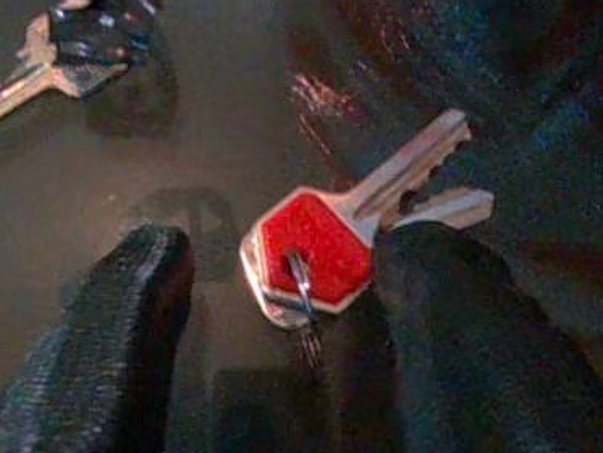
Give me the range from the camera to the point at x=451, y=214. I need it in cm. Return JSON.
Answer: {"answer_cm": 12.7}
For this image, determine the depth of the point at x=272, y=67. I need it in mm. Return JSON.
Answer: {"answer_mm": 141}
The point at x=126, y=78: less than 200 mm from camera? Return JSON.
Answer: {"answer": true}
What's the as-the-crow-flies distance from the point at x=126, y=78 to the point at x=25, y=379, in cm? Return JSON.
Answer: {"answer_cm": 8.4}
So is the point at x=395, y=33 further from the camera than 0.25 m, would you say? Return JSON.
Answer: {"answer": false}
